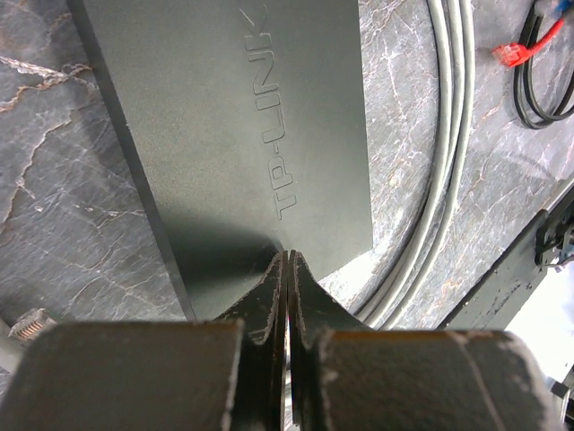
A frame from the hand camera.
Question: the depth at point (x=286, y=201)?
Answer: About 14.6cm.

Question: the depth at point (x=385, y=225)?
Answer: About 23.3cm.

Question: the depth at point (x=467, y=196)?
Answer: About 28.9cm.

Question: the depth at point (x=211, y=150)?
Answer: About 12.1cm.

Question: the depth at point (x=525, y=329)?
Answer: About 48.7cm.

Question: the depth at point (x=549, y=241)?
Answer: About 41.9cm.

